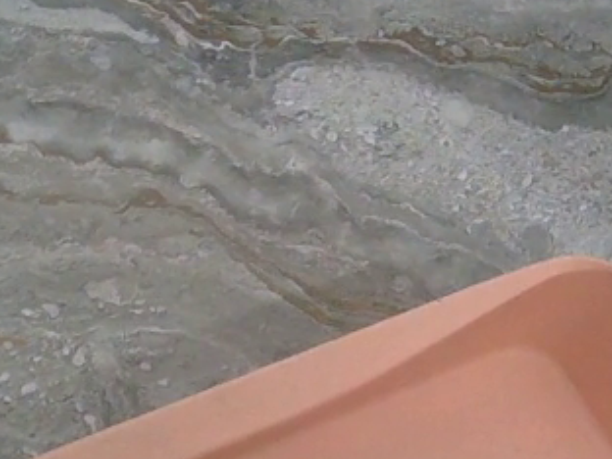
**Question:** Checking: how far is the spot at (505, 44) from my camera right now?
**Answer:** It's roughly 29.8 cm from the lens.

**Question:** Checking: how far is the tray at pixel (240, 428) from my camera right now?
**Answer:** It's roughly 19.2 cm from the lens.

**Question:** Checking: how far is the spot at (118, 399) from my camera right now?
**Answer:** It's roughly 20.6 cm from the lens.

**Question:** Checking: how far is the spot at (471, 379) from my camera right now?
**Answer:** It's roughly 22.2 cm from the lens.

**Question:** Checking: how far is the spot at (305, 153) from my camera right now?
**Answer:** It's roughly 25.8 cm from the lens.

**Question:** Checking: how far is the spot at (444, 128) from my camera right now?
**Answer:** It's roughly 27.3 cm from the lens.

